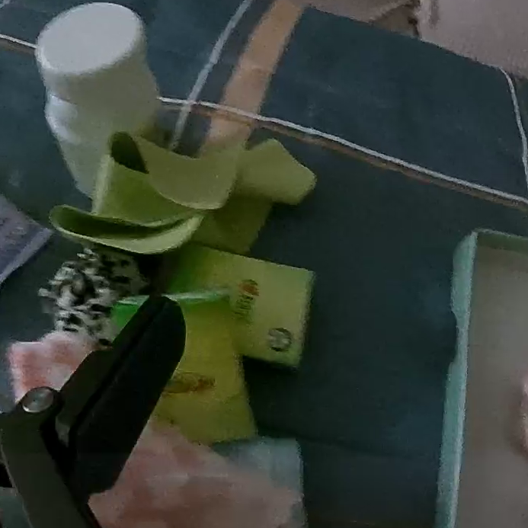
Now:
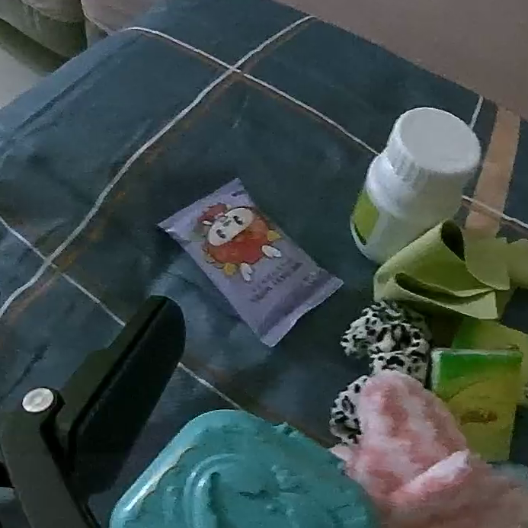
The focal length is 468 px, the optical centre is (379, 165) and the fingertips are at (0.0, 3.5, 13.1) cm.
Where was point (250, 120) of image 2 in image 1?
out of view
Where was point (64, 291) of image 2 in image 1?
out of view
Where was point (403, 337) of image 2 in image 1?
[86, 289]
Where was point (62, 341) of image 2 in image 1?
out of view
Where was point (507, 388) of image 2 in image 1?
[216, 340]
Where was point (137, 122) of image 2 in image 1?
out of view
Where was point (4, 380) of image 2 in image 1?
out of view
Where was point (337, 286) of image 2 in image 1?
[46, 239]
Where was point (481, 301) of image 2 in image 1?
[181, 228]
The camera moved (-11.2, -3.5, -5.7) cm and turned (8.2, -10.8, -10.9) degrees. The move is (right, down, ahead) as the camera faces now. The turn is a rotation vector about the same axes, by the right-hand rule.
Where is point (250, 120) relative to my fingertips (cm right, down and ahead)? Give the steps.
Match in image 1: out of view, so can't triangulate
Estimated depth ~ 33.5 cm
Right of the camera ~ -9.5 cm
Down from the camera ~ -3.4 cm
Offset = (right, down, depth) - fingertips = (-9.5, -3.4, 33.5) - (0.0, 3.5, 13.1) = (-9.5, -6.9, 20.4) cm
Between the fingers? no
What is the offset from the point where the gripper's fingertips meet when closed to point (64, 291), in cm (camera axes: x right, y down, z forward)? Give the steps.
Match in image 1: out of view, so can't triangulate
Estimated depth ~ 21.2 cm
Right of the camera ~ -17.7 cm
Down from the camera ~ 7.1 cm
Offset = (right, down, depth) - fingertips = (-17.7, 7.1, 21.2) - (0.0, 3.5, 13.1) = (-17.7, 3.6, 8.1) cm
Between the fingers? no
